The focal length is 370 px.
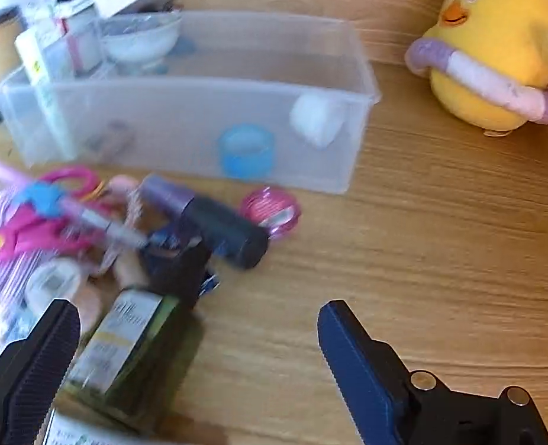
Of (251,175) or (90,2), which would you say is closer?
(251,175)

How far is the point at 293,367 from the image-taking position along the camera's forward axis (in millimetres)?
158

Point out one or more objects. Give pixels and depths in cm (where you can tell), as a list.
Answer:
- blue cap (247,151): 22.2 cm
- dark bottle (222,228): 18.1 cm
- green box (133,352): 11.5 cm
- yellow plush chick (500,51)
- clear plastic bin (322,157)

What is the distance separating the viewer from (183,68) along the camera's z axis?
33.9cm

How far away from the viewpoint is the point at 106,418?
130mm

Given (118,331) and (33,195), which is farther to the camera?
(33,195)

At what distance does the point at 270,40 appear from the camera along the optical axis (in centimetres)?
30.7

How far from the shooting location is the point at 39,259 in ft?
0.527

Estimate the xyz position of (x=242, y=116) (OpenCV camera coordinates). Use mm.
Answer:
(-16, -60, 202)

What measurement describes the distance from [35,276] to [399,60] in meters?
0.433

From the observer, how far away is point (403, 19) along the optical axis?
0.362 metres

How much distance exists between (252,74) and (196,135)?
152 mm

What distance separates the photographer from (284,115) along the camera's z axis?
19.9cm

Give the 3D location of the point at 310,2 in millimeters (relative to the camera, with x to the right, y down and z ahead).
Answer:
(53, -249, 366)

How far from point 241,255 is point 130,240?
0.054 meters

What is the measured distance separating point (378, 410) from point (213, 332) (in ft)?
0.353

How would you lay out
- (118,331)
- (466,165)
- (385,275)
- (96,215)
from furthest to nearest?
(466,165) > (385,275) > (96,215) > (118,331)

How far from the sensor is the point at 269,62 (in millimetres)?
324
